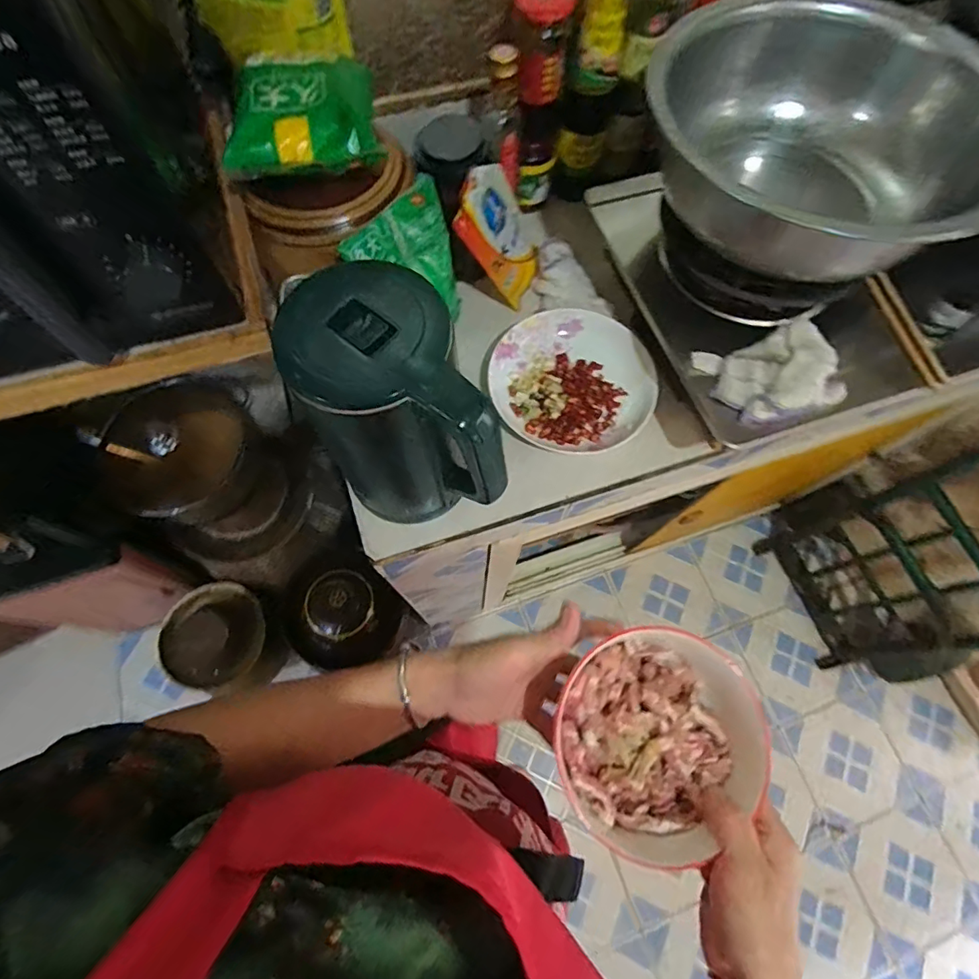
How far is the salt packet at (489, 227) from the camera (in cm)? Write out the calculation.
Endpoints: (468, 174), (519, 306)
True span ≈ 17.7 cm
Span in pixels = sqrt((519 - 468)^2 + (306 - 174)^2) = 142 px
Focal length ≈ 510 px
Depth = focal length * true span / span in pixels = 510 * 17.7 / 142 = 63.6 cm
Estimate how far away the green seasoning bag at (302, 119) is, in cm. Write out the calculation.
Endpoints: (224, 150), (382, 150)
True span ≈ 15.2 cm
Span in pixels = 382 - 224 = 158 px
Depth = focal length * true span / span in pixels = 510 * 15.2 / 158 = 49.1 cm
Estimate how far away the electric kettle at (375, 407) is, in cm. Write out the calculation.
Endpoints: (325, 267), (439, 516)
True span ≈ 25.9 cm
Span in pixels = sqrt((439 - 325)^2 + (516 - 267)^2) = 274 px
Depth = focal length * true span / span in pixels = 510 * 25.9 / 274 = 48.2 cm
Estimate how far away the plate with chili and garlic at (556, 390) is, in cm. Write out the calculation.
Endpoints: (486, 381), (657, 381)
True span ≈ 21.6 cm
Span in pixels = 657 - 486 = 171 px
Depth = focal length * true span / span in pixels = 510 * 21.6 / 171 = 64.4 cm
